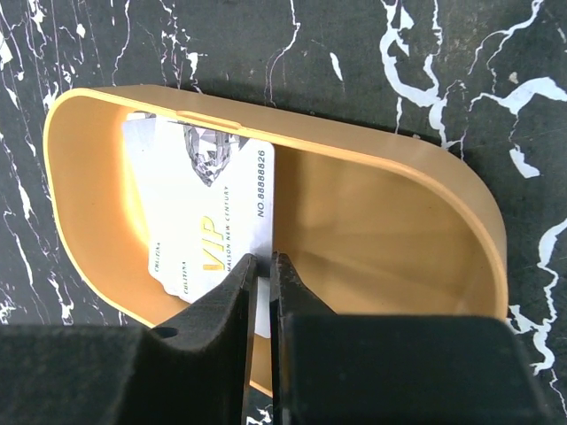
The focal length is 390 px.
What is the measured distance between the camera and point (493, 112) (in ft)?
0.386

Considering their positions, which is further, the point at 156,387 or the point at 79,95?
the point at 79,95

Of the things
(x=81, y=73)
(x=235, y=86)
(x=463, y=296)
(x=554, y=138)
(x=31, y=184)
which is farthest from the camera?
(x=31, y=184)

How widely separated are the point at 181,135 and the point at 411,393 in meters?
0.138

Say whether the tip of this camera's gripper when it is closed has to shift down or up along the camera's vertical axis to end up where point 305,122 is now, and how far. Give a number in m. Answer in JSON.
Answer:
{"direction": "up", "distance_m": 0.049}

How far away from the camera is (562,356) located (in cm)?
13.1

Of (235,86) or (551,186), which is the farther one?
(235,86)

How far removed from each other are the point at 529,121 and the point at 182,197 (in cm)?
12.7

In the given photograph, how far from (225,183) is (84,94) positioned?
6.3 centimetres

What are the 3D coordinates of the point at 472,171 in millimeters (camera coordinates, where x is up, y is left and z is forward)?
(13, -59, 120)

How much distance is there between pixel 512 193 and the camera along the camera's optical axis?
0.122 m

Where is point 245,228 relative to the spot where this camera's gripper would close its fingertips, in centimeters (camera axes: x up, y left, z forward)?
(1.3, 0.7, 0.0)

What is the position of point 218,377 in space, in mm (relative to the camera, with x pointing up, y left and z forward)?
(-27, 11, 63)

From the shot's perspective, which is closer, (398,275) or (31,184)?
(398,275)

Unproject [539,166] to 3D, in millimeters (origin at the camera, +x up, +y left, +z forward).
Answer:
(14, -78, 116)

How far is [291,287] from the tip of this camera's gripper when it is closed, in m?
0.047

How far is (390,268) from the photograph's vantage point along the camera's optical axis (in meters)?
0.150

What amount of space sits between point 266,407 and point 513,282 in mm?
157

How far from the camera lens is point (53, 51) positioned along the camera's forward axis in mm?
213

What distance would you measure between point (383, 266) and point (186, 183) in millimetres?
86

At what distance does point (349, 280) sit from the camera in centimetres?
16.2

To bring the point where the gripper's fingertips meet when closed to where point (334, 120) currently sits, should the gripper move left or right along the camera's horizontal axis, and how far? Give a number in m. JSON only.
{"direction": "right", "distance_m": 0.027}

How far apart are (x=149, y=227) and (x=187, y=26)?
0.297ft

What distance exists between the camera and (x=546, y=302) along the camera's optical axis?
0.128m

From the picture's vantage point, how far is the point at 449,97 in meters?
0.122

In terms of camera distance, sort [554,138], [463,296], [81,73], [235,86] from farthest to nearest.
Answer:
1. [81,73]
2. [235,86]
3. [463,296]
4. [554,138]

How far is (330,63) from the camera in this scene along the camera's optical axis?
0.138 m
